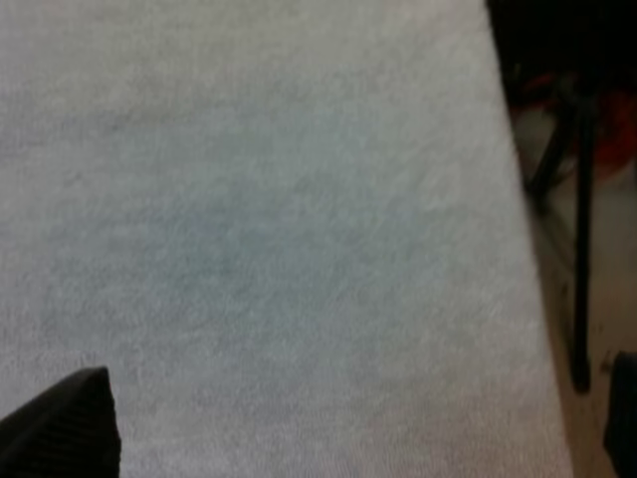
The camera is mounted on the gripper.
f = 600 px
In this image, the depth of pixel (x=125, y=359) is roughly 40.0 centimetres.
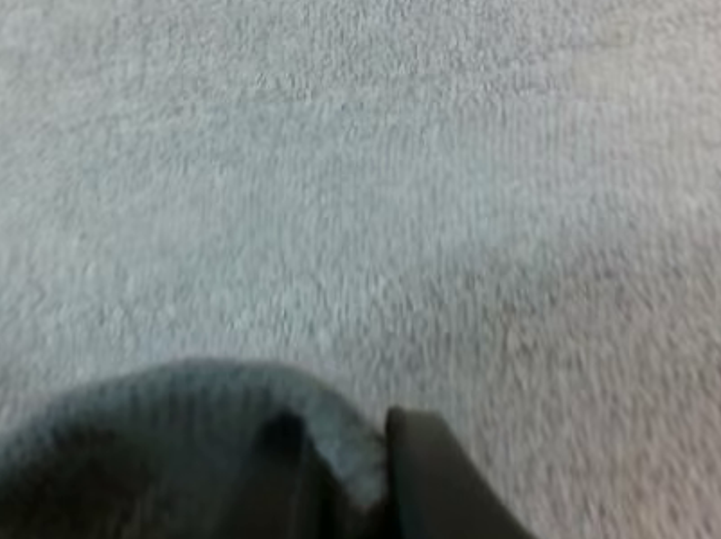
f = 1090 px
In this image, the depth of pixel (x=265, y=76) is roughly 30.0 centimetres.
